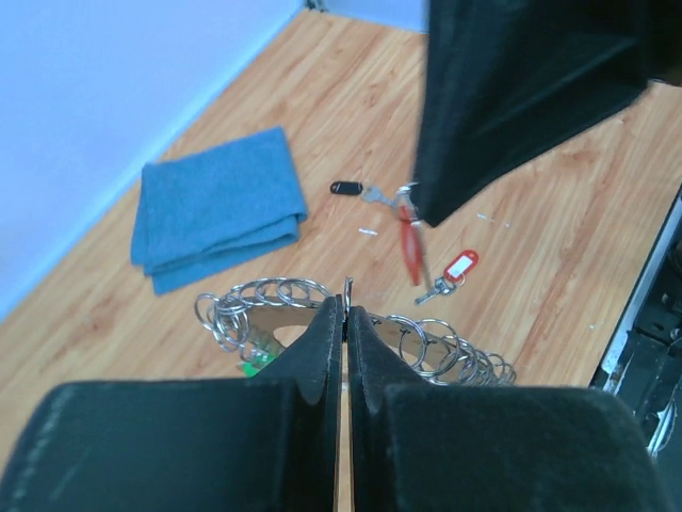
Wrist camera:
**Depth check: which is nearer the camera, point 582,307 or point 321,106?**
point 582,307

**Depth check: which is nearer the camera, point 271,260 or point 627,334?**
point 627,334

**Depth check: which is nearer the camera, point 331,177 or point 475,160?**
point 475,160

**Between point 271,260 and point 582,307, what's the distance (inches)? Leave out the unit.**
14.7

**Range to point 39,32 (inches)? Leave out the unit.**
20.9

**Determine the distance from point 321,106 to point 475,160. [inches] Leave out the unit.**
23.3

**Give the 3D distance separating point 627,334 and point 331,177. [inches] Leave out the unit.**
16.0

